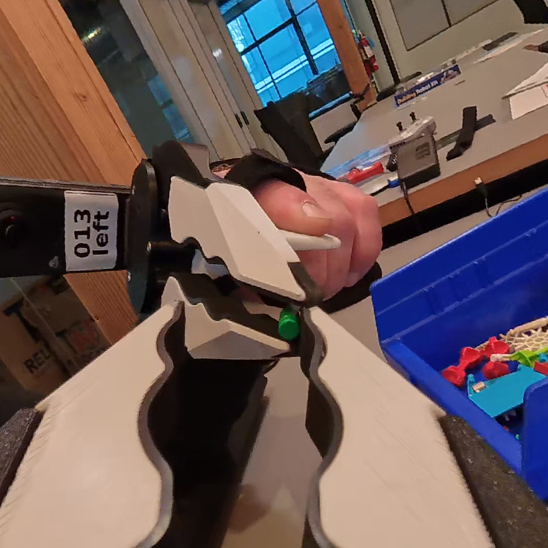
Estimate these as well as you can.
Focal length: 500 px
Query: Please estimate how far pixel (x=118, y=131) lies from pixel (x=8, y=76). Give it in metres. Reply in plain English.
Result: As the crow flies, pixel (x=118, y=131) to pixel (x=8, y=76) is 0.173 metres.
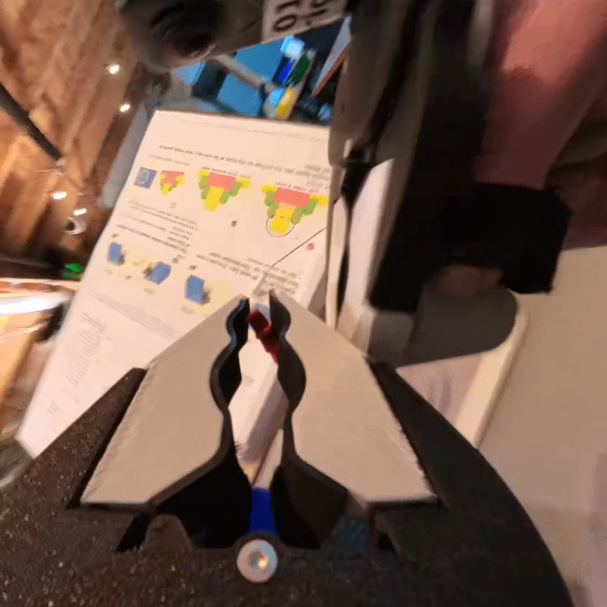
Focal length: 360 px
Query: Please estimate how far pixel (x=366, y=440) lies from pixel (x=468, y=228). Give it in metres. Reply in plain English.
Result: As the crow flies, pixel (x=366, y=440) to pixel (x=468, y=228) is 0.061 metres.
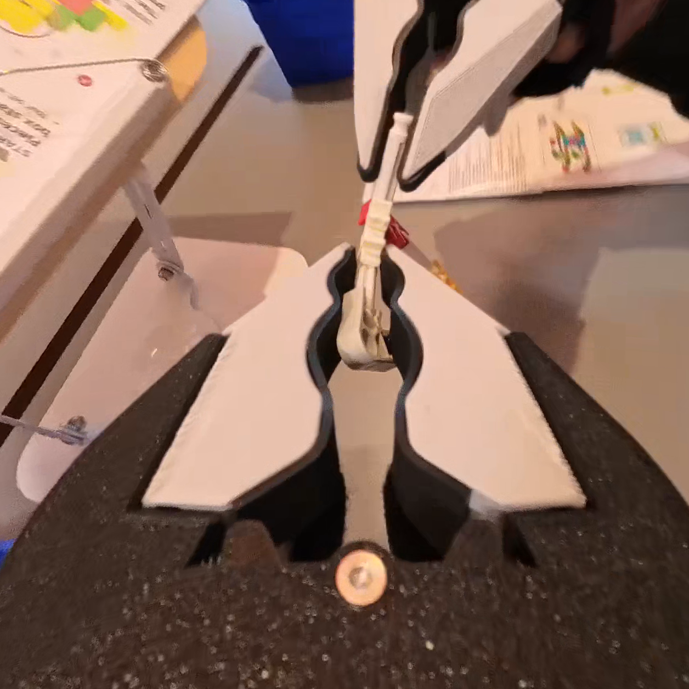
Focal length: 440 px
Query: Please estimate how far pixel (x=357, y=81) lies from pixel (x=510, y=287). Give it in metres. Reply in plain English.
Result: As the crow flies, pixel (x=357, y=81) to pixel (x=510, y=287) is 0.216 metres.
